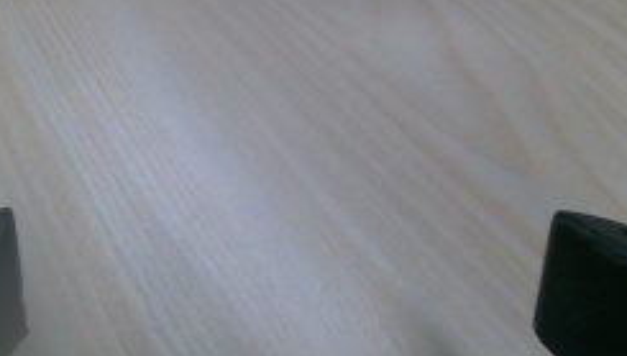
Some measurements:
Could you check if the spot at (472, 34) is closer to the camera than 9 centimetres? No.
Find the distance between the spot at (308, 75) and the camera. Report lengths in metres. 0.163 metres.
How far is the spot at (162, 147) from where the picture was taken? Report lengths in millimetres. 145 millimetres.
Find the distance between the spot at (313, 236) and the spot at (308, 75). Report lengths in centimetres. 5.0 centimetres.
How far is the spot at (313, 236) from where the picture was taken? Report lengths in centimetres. 13.8 centimetres.
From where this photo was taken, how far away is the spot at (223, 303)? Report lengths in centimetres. 12.7 centimetres.
